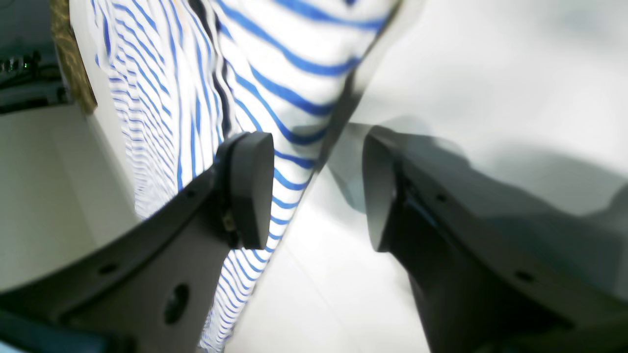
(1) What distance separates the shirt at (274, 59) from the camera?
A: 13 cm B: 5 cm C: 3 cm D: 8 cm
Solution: A
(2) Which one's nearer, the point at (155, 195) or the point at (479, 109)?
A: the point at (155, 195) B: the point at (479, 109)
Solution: B
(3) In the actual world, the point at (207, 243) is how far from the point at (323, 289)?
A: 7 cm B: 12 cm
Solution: B
